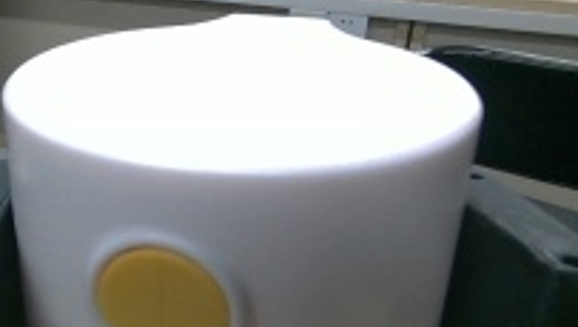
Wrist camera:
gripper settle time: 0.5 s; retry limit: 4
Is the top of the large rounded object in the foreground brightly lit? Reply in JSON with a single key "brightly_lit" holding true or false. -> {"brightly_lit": true}
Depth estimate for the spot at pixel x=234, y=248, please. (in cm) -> approx. 6.1 centimetres
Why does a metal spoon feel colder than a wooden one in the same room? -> Metal conducts heat away from your hand faster than wood does, so it feels colder at the same temperature.
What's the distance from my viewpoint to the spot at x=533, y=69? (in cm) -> approx. 78.8 centimetres
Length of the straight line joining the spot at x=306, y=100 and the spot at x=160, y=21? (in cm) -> approx. 151.2 centimetres
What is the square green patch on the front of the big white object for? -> The patch on the front is round and yellow, not square and green, and the photo doesn't show what it's for.
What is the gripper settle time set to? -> 0.5 s
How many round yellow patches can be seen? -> Just one
